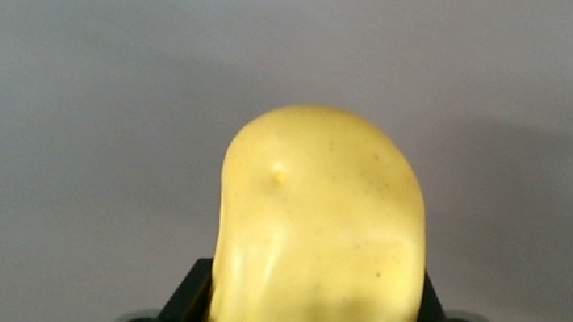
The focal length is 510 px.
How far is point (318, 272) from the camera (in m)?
0.12
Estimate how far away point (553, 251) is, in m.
0.25
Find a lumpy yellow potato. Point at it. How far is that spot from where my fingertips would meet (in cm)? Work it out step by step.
Where the fingertips would meet: at (309, 305), depth: about 16.4 cm
Lumpy yellow potato: at (318, 268), depth: about 12.0 cm
Forward = object depth - fingertip depth = 12.0 - 16.4 = -4.4 cm
Right of the fingertips: about 0.5 cm
Down from the fingertips: about -2.5 cm
Total distance = sqrt(forward^2 + right^2 + down^2) = sqrt((-4.4)^2 + 0.5^2 + (-2.5)^2) = 5.1 cm
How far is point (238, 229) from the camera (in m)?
0.12
